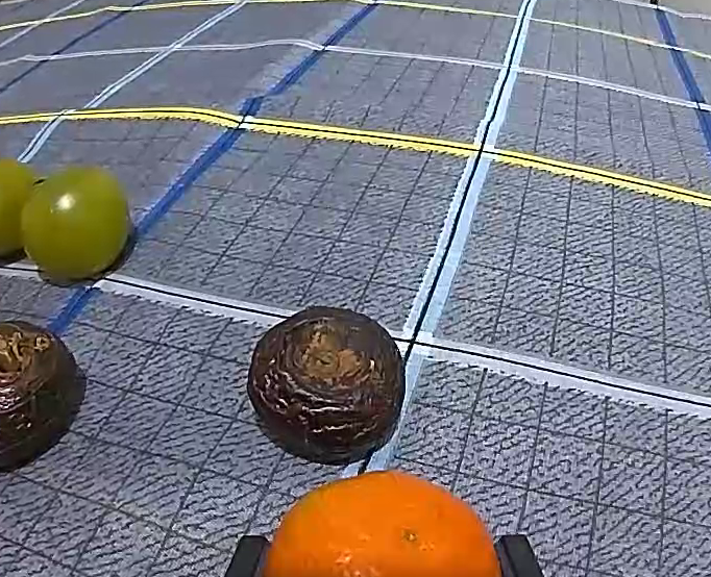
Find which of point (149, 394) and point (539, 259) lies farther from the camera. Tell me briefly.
Point (539, 259), by depth.
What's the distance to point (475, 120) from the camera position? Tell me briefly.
About 271 millimetres.
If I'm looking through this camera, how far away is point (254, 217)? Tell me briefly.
That's 217 millimetres.
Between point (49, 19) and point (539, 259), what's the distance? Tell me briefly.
It comes to 515 millimetres.
